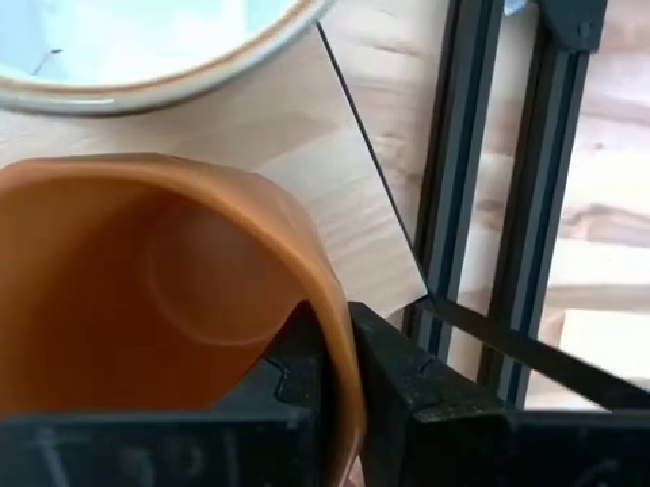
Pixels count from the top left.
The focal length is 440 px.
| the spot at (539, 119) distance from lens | 22 centimeters. |
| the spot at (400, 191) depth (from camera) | 22 centimeters. |
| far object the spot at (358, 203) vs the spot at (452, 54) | The spot at (452, 54). |
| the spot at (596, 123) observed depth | 24 centimeters. |
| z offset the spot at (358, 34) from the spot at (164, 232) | 6 centimeters. |
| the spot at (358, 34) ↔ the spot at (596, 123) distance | 13 centimeters. |
